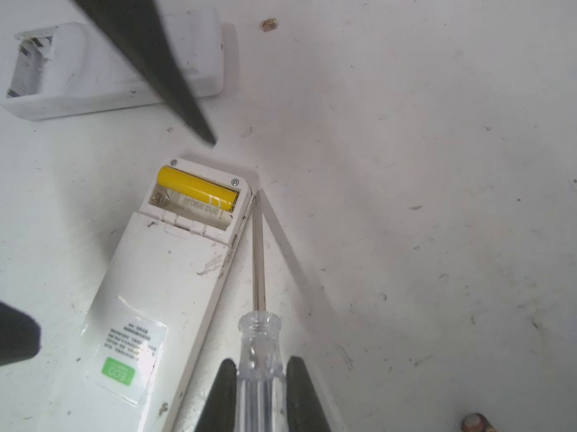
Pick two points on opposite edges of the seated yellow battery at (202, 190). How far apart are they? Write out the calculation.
True size ≈ 4.3 cm
Endpoints: (158, 173), (234, 202)
Apparent size = √((234 − 158)² + (202 − 173)²) = 81 px
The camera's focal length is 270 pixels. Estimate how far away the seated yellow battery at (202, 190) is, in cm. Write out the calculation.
Depth = focal length × true size / apparent size = 270 × 4.3 / 81 = 14.3 cm
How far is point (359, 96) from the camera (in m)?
0.162
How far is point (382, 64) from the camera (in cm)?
16.7
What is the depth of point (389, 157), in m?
0.150
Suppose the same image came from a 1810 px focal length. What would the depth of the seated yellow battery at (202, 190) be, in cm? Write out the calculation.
Depth = focal length × true size / apparent size = 1810 × 4.3 / 81 = 96.1 cm
